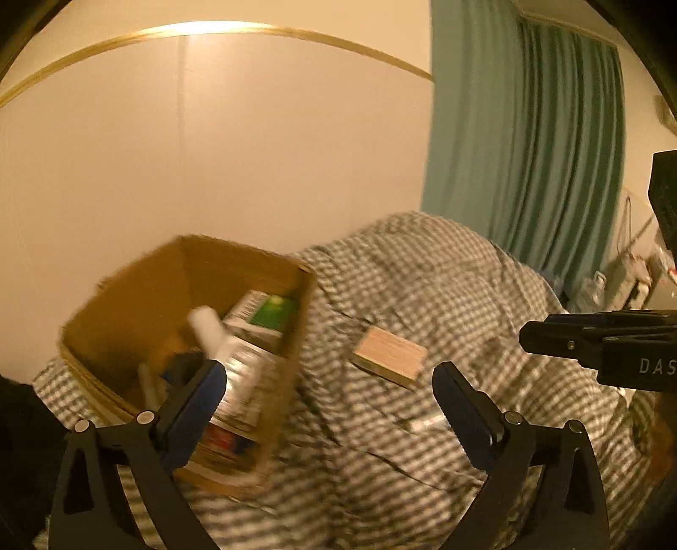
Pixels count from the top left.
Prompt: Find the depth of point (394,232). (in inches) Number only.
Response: 22.9

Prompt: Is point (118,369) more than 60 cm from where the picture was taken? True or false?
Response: false

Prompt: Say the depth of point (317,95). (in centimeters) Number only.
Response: 41.3

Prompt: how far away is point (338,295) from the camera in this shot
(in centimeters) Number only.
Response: 51.5

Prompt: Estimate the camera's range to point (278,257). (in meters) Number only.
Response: 0.358

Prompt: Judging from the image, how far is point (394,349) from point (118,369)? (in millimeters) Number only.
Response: 415

